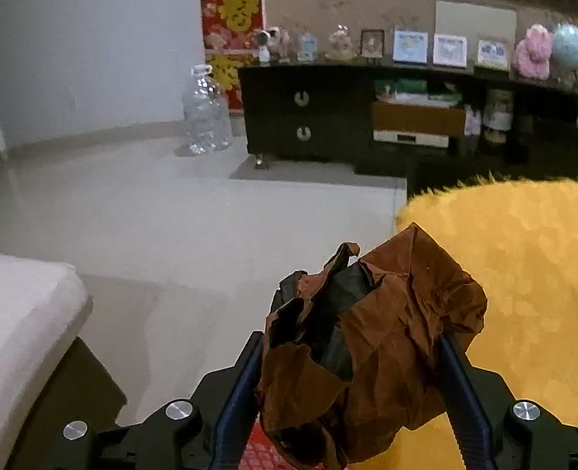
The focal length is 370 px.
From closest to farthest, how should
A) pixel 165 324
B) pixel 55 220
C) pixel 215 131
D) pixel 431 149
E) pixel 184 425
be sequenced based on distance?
pixel 184 425
pixel 165 324
pixel 431 149
pixel 55 220
pixel 215 131

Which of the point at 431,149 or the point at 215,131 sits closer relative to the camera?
the point at 431,149

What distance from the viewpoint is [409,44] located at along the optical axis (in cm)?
116.2

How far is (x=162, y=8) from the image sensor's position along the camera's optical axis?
5.425 feet

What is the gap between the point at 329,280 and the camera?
0.341ft

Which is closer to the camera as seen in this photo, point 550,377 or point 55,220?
point 550,377

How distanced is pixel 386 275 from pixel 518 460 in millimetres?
60

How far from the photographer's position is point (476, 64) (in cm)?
110.5

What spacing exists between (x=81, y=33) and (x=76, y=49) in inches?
4.90

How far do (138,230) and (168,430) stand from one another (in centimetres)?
132.7

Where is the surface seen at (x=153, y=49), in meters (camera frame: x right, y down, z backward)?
(-0.805, -1.041, -1.815)

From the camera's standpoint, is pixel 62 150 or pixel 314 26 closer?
pixel 314 26

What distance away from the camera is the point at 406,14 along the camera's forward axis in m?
1.375

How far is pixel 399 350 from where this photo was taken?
0.301 feet

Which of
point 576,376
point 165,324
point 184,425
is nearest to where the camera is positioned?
point 184,425

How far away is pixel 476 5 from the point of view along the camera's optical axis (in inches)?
48.62

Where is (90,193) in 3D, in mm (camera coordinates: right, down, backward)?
(-989, -210, -1630)

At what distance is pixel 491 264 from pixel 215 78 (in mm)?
1770

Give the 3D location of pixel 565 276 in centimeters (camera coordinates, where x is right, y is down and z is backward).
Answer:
(31.6, 4.6, -33.7)

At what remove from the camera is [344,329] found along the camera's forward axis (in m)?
0.090

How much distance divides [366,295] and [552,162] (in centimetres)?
137.8

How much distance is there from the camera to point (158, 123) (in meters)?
2.094

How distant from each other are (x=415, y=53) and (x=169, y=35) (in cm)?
132.9
